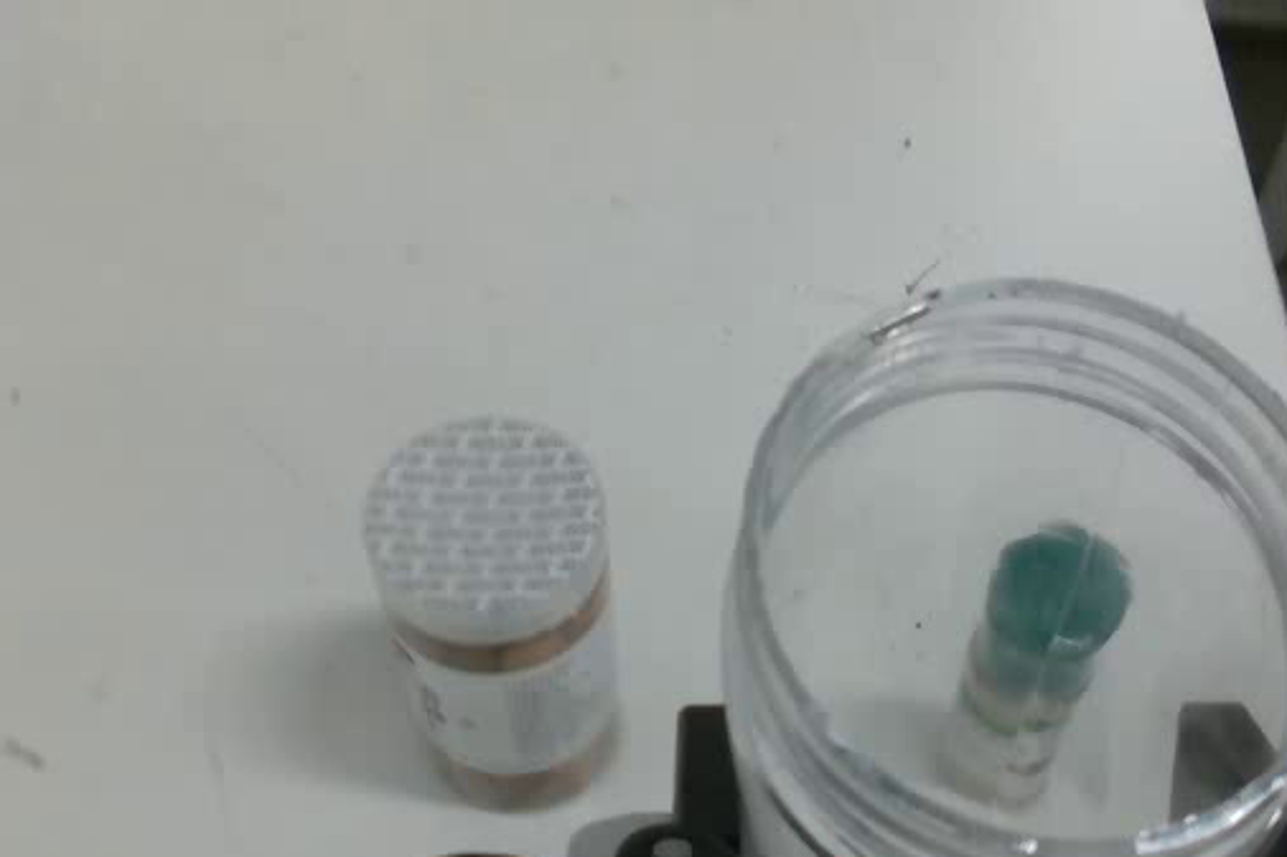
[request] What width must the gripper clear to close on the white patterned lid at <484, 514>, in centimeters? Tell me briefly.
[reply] Somewhere near 6.1 cm.
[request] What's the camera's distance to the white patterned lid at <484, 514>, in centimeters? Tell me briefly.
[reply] Close to 40.2 cm.
